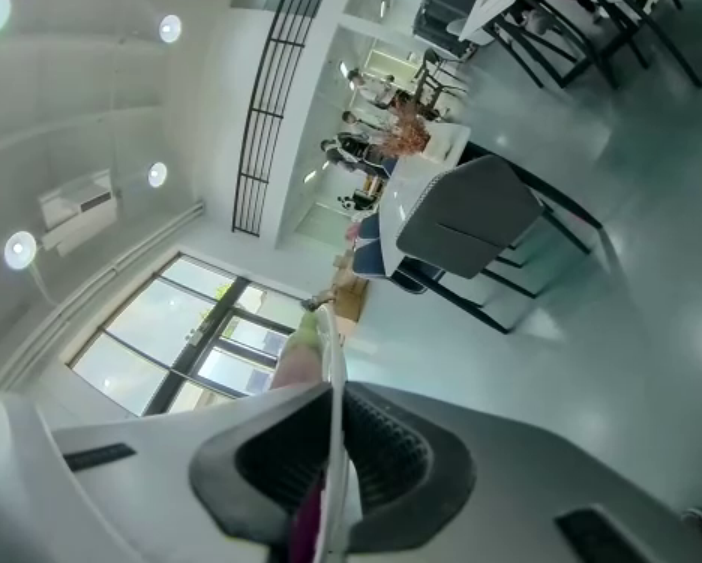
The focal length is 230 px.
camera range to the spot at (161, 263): 13 ft.
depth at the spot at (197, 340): 11 ft.
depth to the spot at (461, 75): 9 ft.
